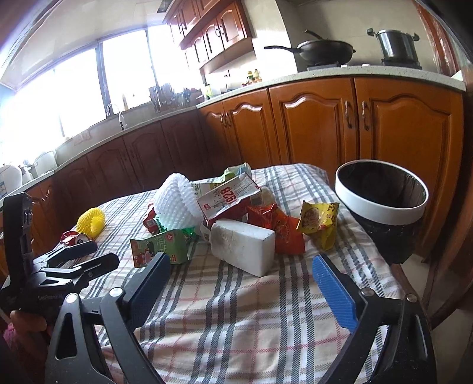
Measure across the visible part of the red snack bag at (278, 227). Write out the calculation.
Actual span ≈ 8.2 cm
Opposite edges: (259, 206), (303, 253)
Span in the image = √((303 - 259)² + (253 - 206)²) = 64 px
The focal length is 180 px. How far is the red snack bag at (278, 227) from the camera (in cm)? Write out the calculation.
Depth = focal length · actual span / span in the image = 180 · 8.2 / 64 = 23.1 cm
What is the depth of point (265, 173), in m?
0.460
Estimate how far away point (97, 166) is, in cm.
113.1
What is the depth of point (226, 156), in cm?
145.7
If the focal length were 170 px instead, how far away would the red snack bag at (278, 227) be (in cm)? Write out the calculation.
Depth = focal length · actual span / span in the image = 170 · 8.2 / 64 = 21.8 cm
